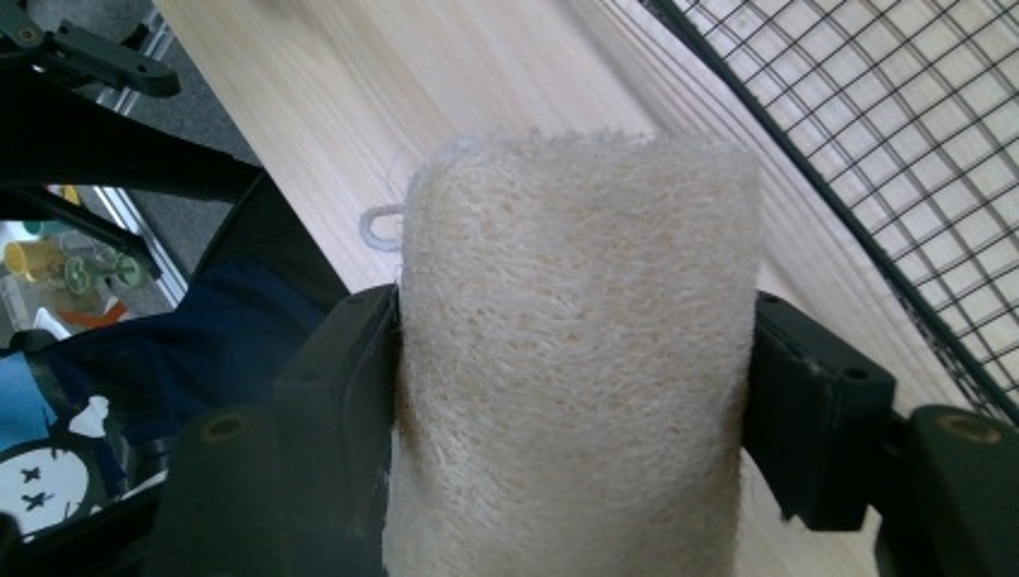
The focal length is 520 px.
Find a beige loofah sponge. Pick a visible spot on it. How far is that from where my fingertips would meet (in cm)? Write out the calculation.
Where the fingertips would meet: at (550, 318), depth ≈ 11.2 cm
Beige loofah sponge: at (573, 361), depth ≈ 7.2 cm
Forward = object depth − fingertip depth = 7.2 − 11.2 = -4.0 cm
Right of the fingertips ≈ 0.0 cm
Down from the fingertips ≈ 0.4 cm
Total distance = √(forward² + right² + down²) = √((-4.0)² + 0.0² + 0.4²) = 4.0 cm
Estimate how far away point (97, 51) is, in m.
0.21
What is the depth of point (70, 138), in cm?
37.0
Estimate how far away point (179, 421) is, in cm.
35.2
